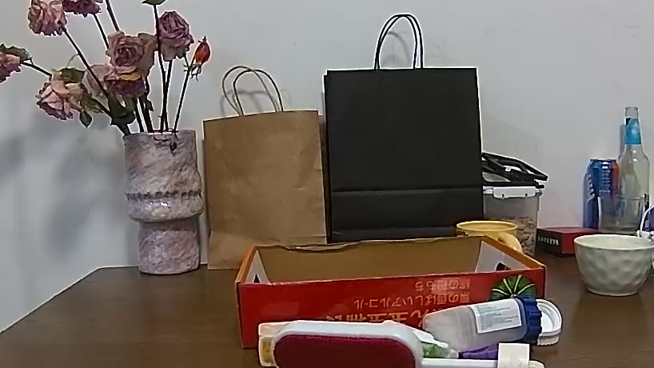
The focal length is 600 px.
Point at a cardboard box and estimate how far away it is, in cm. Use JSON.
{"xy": [421, 290], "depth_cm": 59.9}
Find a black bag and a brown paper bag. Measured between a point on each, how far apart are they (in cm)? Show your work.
Black bag: pixel (403, 130), depth ≈ 94.9 cm
Brown paper bag: pixel (265, 192), depth ≈ 102.0 cm
Gap in the image plane ≈ 24.5 cm
Depth gap = 102.0 - 94.9 = 7.1 cm
Straight-line distance = √(gap in the image plane² + depth gap²) = √(24.5² + 7.1²) = 25.5 cm
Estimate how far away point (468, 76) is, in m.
0.927
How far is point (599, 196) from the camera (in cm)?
99.7
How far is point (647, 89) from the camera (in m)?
1.011
